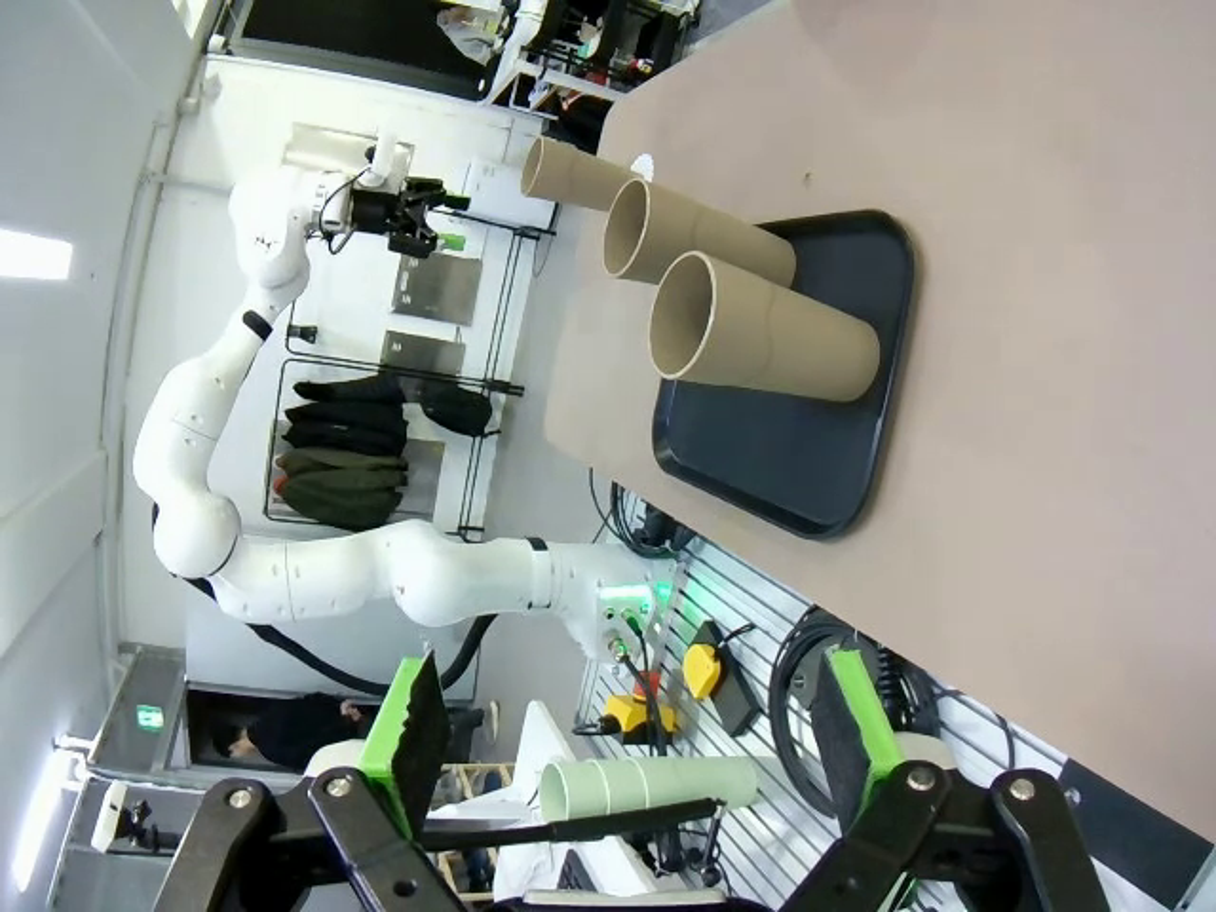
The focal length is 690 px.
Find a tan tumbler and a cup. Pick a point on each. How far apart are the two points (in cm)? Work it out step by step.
Tan tumbler: at (728, 327), depth ≈ 41.3 cm
Cup: at (559, 171), depth ≈ 84.2 cm
Gap in the image plane ≈ 33.7 cm
Depth gap = 84.2 - 41.3 = 42.9 cm
Total distance = √(gap in the image plane² + depth gap²) = √(33.7² + 42.9²) = 54.6 cm
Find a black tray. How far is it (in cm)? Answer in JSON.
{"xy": [783, 456], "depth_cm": 58.1}
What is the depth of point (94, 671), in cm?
337.0
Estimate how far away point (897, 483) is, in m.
0.461
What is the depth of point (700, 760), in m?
0.759
